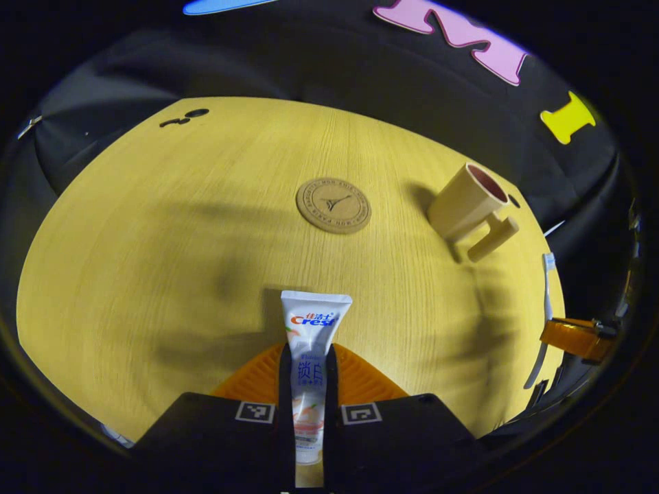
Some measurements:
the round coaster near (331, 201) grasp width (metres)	0.092
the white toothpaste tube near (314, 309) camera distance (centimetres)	14.1
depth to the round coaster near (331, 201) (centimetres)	25.4
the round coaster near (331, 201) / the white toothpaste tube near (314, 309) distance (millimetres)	161
